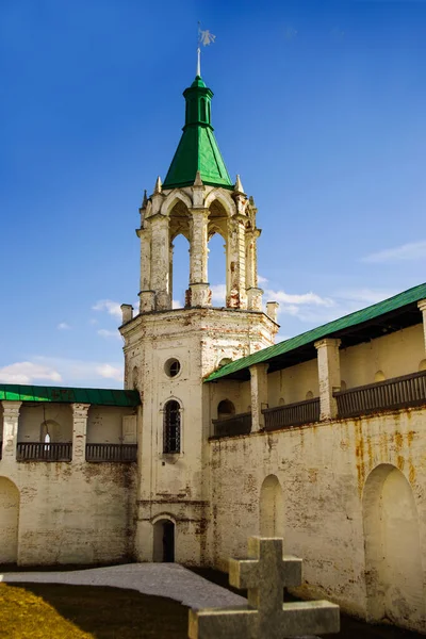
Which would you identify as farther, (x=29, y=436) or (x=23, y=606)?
(x=29, y=436)

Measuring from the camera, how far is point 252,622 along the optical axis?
604 centimetres

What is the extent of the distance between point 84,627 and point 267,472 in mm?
7245

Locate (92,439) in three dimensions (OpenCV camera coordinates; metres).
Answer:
(-4.86, 4.81, 26.17)

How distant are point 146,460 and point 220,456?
3118 mm

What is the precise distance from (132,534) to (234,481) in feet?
18.0

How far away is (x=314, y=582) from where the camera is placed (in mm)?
16281

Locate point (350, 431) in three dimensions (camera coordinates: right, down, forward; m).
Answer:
(3.28, 2.67, 15.50)

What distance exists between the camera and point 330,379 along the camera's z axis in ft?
54.5

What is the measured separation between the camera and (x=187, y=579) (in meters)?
19.4

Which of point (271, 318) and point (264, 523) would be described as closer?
point (264, 523)

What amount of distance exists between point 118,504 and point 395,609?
13189mm

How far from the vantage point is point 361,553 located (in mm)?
14578

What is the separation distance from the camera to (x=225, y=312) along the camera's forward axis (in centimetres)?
2486

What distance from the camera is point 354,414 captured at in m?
15.5

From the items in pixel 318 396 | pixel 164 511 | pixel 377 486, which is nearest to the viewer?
pixel 377 486

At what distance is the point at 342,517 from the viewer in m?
15.5

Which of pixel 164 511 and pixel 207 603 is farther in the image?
pixel 164 511

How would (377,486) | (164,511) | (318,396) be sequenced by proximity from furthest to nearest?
(164,511), (318,396), (377,486)

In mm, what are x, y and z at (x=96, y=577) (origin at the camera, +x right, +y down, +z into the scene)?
(-3564, 7892, 19906)

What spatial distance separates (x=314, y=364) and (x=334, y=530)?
5.82m

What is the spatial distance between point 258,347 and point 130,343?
5464mm

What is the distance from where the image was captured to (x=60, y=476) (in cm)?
2431
